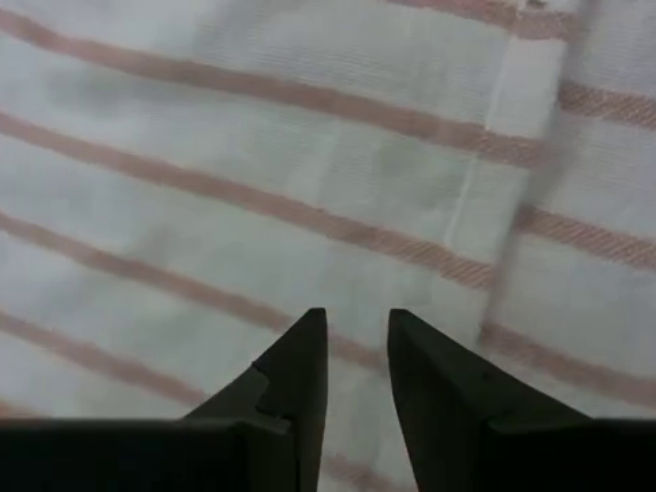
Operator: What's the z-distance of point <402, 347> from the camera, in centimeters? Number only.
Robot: 8.8
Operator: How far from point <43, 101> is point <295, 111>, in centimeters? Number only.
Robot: 8.6
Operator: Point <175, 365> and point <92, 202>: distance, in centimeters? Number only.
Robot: 5.9
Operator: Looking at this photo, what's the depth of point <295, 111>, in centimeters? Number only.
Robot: 12.7
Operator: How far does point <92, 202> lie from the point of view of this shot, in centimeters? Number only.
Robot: 14.1
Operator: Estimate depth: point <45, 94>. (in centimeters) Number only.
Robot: 14.2
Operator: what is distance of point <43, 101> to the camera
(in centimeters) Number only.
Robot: 14.2
